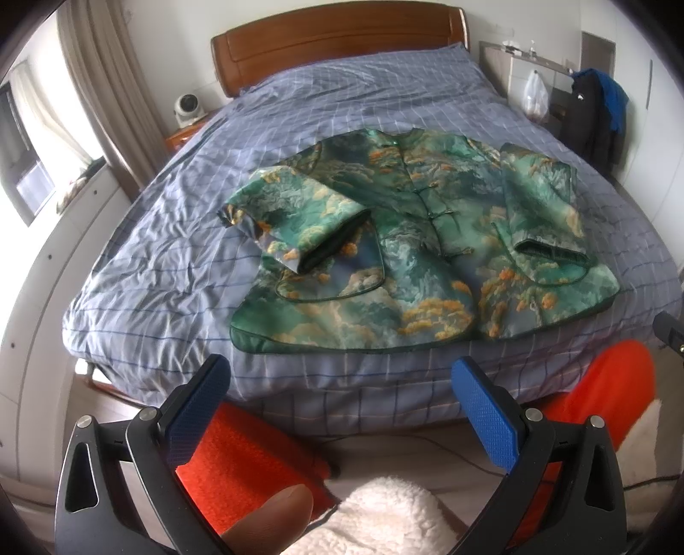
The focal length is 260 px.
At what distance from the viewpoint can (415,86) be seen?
104.0cm

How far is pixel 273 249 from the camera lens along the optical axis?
1.189ft

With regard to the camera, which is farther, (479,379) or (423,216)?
(423,216)

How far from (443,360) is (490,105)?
1.12 metres

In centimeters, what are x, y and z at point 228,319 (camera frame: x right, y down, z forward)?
(-15.2, 5.0, 33.5)

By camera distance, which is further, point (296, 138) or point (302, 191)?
point (296, 138)

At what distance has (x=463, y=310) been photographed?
9.73 inches

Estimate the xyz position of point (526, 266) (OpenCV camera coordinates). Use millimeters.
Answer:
(246, -20, 287)

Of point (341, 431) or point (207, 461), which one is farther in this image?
point (341, 431)

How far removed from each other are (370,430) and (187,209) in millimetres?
620

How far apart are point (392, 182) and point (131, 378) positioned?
1.960 ft

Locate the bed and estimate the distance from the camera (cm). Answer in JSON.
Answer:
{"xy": [171, 264], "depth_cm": 44.9}

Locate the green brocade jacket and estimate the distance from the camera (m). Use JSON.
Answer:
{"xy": [419, 256], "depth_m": 0.299}

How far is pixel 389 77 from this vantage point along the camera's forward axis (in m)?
1.17

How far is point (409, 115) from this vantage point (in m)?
0.75

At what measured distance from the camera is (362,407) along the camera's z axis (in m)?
0.35

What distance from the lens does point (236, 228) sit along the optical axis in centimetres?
45.5

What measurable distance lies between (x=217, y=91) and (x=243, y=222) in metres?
2.06

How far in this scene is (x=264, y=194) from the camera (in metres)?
0.42

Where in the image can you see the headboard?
(337,47)
